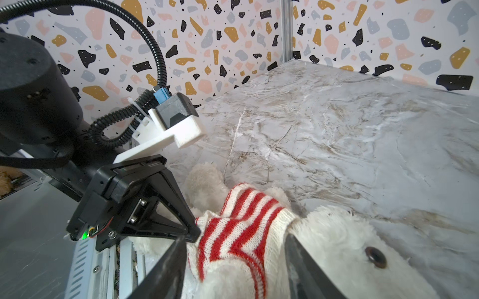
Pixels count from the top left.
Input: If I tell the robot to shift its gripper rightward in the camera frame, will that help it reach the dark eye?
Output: Yes.
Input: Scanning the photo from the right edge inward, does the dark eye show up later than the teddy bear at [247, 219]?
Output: No.
